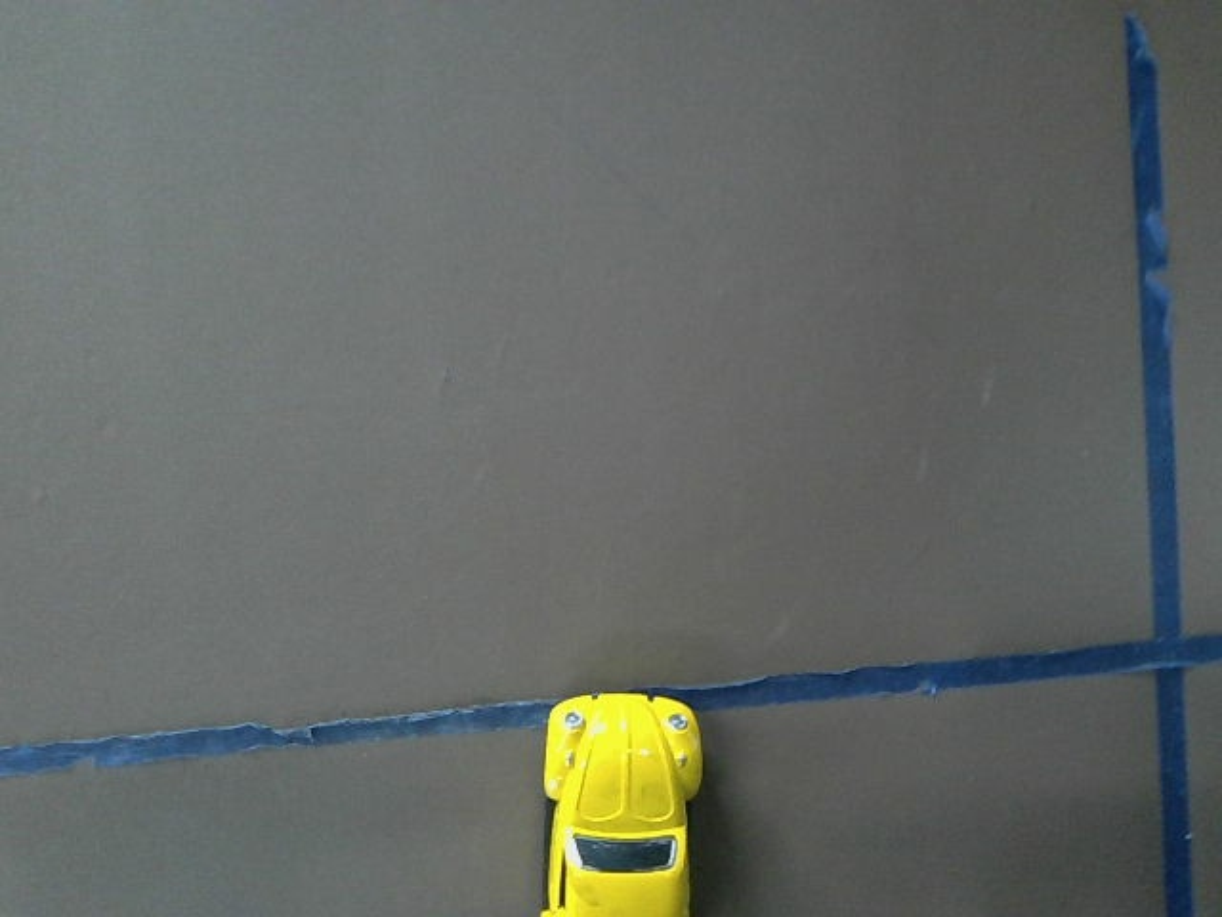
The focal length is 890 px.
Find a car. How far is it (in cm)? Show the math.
Location: (621, 755)
Opposite edges: (550, 804), (685, 806)
Span in the image = sqrt((685 - 550)^2 + (806 - 804)^2) = 135 px
True span ≈ 4.1 cm
Depth = focal length * true span / span in the image = 890 * 4.1 / 135 = 27.0 cm
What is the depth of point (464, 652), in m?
0.279
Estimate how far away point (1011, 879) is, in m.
0.297
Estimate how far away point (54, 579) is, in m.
0.269
